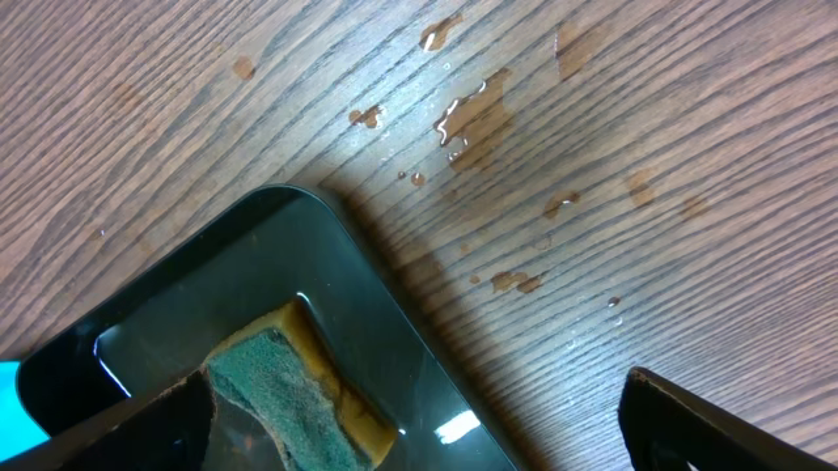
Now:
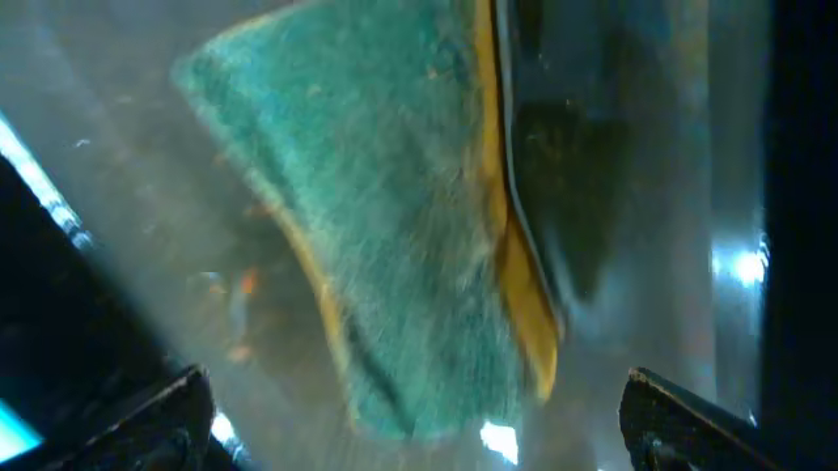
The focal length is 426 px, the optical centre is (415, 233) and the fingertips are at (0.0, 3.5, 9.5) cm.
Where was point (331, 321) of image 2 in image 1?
[278, 452]
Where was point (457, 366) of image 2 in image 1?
[331, 461]
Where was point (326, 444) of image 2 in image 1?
out of view
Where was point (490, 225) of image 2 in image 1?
[327, 394]
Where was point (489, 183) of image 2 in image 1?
[321, 378]
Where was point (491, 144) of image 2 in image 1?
[315, 365]
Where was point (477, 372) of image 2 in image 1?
[342, 462]
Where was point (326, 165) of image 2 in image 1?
[253, 392]
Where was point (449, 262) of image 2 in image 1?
[310, 415]
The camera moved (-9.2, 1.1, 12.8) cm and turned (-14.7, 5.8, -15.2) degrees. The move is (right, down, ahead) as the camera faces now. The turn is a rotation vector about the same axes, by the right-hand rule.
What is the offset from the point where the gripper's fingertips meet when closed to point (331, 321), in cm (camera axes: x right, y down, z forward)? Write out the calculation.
Same point in image 1: (278, 452)
Lens distortion: small
Without the rotation = (278, 452) rotated by (14.7, -5.8, 15.2) degrees = (205, 289)
Shift in x = 205 − 331 = -126 px
Pixels from centre = 205 − 415 = -210 px
Depth = (focal length × move right − pixels from centre × move ahead) ÷ shift = (426 × (-9.2) − (-210) × 12.8) ÷ (-126) = (-3919.2 − (-2688)) ÷ (-126) = -1231.2 ÷ (-126) = 9.8 cm
Right of the camera = (x − centre x) × depth ÷ focal length = (331 − 415) × 9.8 ÷ 426 = -1.9 cm
Down from the camera = (y − centre y) × depth ÷ focal length = (321 − 233) × 9.8 ÷ 426 = 2.0 cm
Offset = (right, down, depth) − fingertips = (-1.9, 2.0, 9.8) − (0.0, 3.5, 9.5) = (-1.9, -1.5, 0.3) cm
Between the fingers? maybe
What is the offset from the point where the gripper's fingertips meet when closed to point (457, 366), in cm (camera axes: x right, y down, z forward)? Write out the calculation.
Same point in image 1: (331, 461)
Lens distortion: small
Without the rotation = (331, 461) rotated by (14.7, -5.8, 15.2) degrees = (255, 308)
Shift in x = 255 − 457 = -202 px
Pixels from centre = 255 − 415 = -160 px
Depth = (focal length × move right − pixels from centre × move ahead) ÷ shift = (426 × (-9.2) − (-160) × 12.8) ÷ (-202) = (-3919.2 − (-2048)) ÷ (-202) = -1871.2 ÷ (-202) = 9.3 cm
Right of the camera = (x − centre x) × depth ÷ focal length = (457 − 415) × 9.3 ÷ 426 = 0.9 cm
Down from the camera = (y − centre y) × depth ÷ focal length = (366 − 233) × 9.3 ÷ 426 = 2.9 cm
Offset = (right, down, depth) − fingertips = (0.9, 2.9, 9.3) − (0.0, 3.5, 9.5) = (0.9, -0.6, -0.2) cm
Between the fingers? yes
